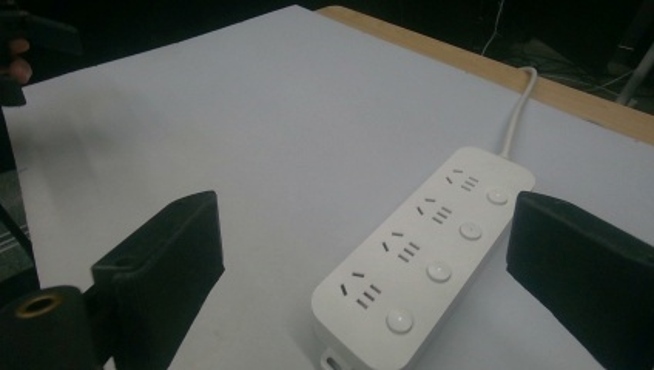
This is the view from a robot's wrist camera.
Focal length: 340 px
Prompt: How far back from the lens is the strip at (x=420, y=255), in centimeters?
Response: about 21.8 centimeters

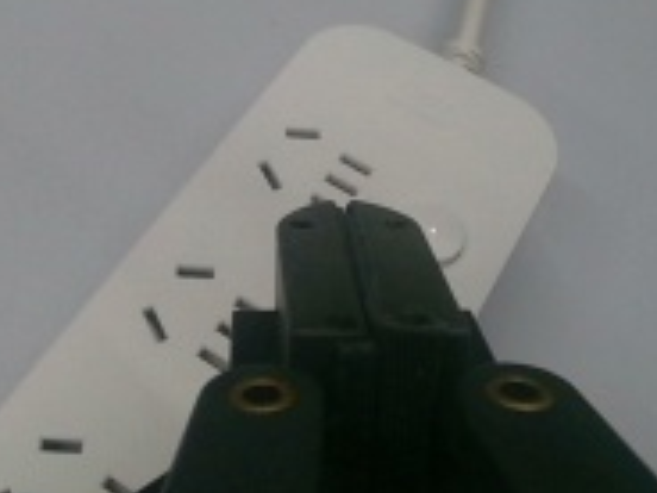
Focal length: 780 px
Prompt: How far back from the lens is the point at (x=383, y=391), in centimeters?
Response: about 7.8 centimeters

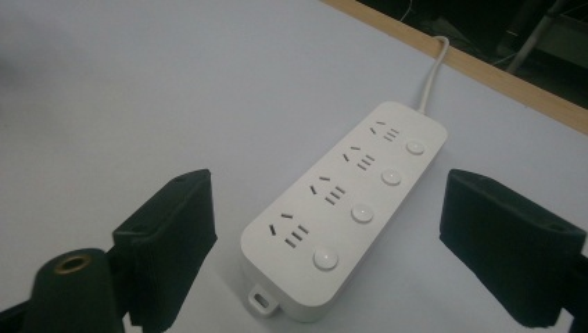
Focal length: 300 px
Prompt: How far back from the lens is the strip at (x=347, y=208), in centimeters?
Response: about 20.3 centimeters

